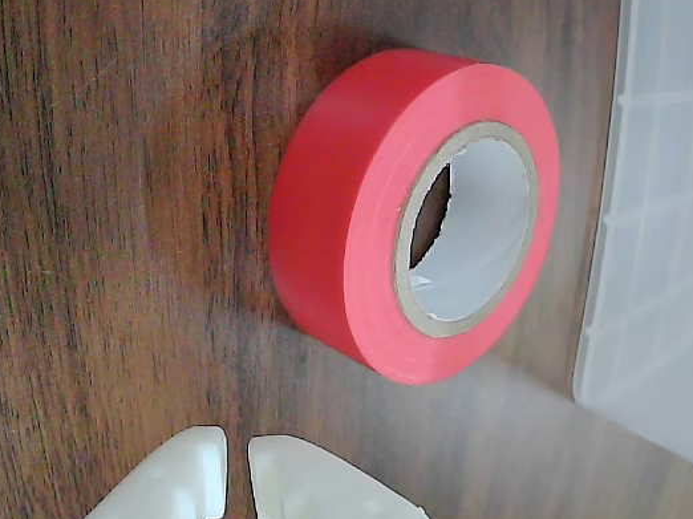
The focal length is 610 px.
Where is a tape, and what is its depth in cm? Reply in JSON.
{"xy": [405, 114], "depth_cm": 10.3}
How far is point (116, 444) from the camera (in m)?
0.118
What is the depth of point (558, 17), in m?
0.159
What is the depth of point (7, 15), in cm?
7.6
